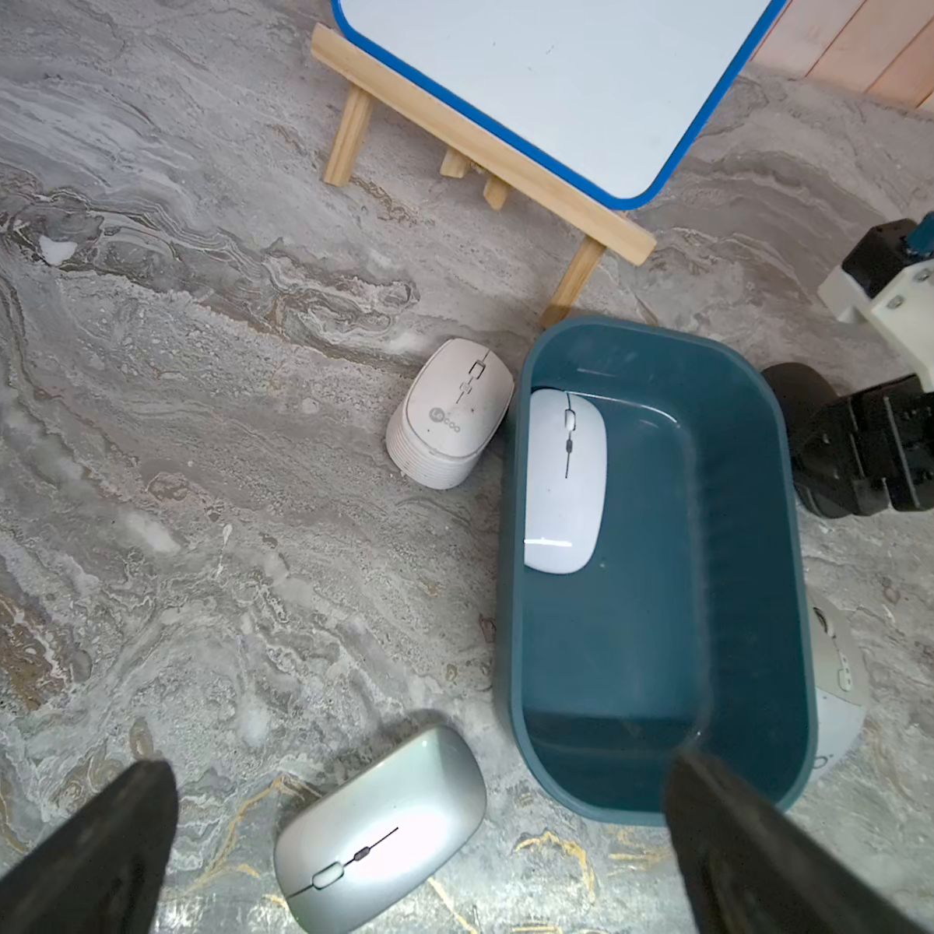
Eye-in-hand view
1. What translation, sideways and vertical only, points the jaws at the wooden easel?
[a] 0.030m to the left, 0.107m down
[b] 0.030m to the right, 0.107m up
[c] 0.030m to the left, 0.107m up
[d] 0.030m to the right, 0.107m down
b
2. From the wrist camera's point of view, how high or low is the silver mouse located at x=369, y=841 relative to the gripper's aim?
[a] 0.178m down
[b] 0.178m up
a
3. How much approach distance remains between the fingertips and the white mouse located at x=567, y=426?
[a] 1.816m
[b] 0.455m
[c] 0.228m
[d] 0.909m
c
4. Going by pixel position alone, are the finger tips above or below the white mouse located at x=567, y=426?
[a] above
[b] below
b
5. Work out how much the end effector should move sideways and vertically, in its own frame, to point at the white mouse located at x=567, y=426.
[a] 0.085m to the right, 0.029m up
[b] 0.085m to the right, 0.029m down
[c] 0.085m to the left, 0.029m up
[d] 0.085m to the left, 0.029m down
b
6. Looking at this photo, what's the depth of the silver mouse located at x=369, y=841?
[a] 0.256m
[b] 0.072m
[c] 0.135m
a
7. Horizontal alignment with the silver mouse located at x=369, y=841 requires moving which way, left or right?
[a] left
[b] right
a
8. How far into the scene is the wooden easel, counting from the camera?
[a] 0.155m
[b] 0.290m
b
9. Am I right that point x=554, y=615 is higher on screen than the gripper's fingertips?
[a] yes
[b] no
a
